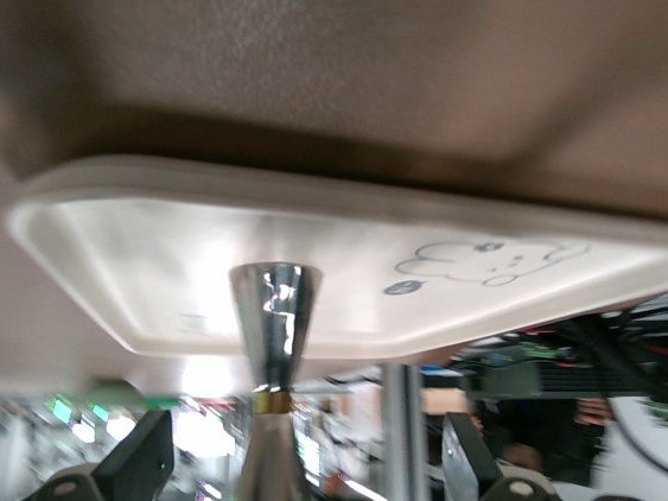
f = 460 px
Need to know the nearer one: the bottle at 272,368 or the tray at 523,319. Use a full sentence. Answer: The nearer to the camera, of the bottle at 272,368 and the tray at 523,319, is the bottle.
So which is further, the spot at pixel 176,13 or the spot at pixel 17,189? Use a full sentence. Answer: Of the spot at pixel 176,13 and the spot at pixel 17,189, the one sitting further away is the spot at pixel 17,189.
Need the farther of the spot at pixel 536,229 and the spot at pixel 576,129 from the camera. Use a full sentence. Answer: Of the spot at pixel 536,229 and the spot at pixel 576,129, the one farther from the camera is the spot at pixel 536,229.
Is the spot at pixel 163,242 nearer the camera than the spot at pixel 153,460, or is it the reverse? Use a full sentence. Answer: Of the spot at pixel 153,460 and the spot at pixel 163,242, the one nearer the lens is the spot at pixel 153,460.
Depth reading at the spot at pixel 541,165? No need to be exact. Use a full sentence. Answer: The scene depth at the spot at pixel 541,165 is 5 inches.
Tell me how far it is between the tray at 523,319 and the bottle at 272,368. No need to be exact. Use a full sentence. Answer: The straight-line distance between the tray at 523,319 and the bottle at 272,368 is 5 inches.
